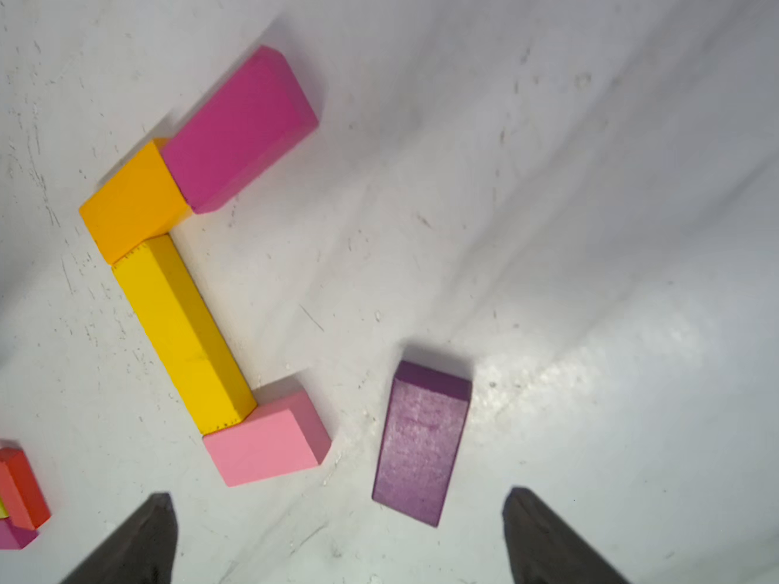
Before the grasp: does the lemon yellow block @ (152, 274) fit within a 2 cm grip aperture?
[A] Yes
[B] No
[B] No
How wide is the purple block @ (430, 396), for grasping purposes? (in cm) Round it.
3 cm.
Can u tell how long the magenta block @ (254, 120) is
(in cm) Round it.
6 cm.
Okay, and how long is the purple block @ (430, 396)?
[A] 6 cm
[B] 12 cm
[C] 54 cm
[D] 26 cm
[A] 6 cm
